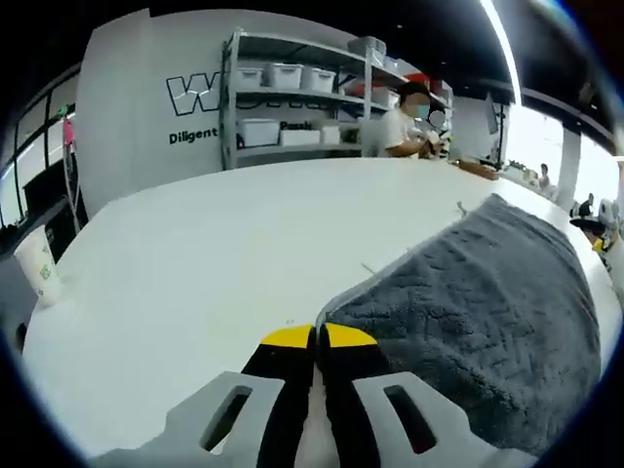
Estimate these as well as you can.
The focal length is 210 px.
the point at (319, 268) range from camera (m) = 0.18
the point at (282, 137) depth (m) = 1.87
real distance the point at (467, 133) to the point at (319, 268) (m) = 6.65
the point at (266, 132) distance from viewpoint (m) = 1.82
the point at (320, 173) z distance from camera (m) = 0.52
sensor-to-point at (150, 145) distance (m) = 1.44
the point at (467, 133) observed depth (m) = 4.25
